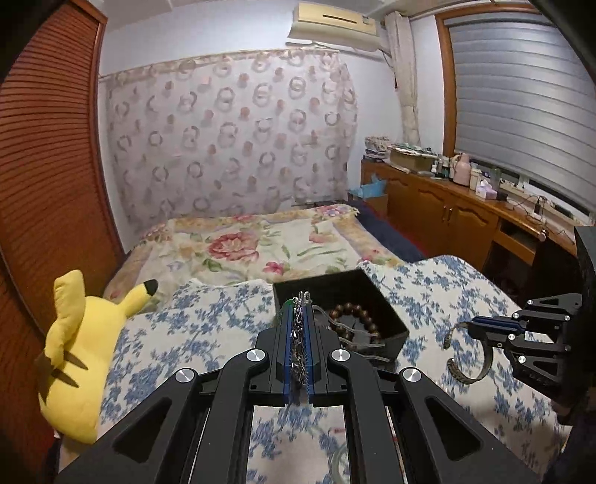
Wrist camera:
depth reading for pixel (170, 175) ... 1.695 m
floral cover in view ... yes
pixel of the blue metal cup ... can't see any blue metal cup
